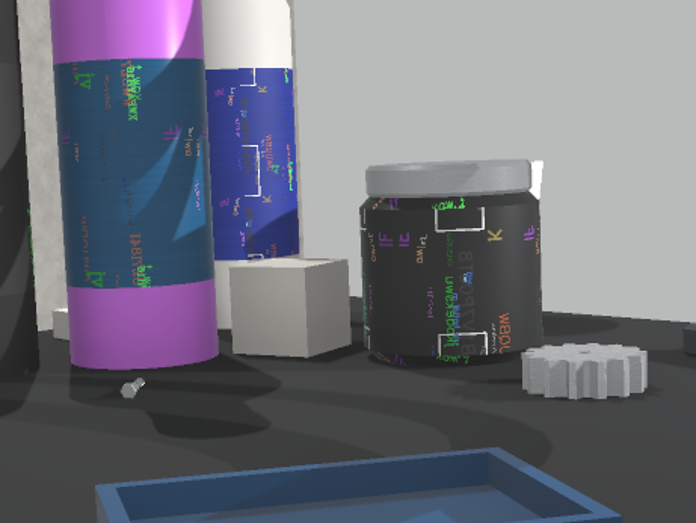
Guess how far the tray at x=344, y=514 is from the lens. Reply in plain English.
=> From the viewpoint of this photo, the tray at x=344, y=514 is 15.5 inches away.
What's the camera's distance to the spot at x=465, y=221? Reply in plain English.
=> The spot at x=465, y=221 is at a depth of 25.3 inches.
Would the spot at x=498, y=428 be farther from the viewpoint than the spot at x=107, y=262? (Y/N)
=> N
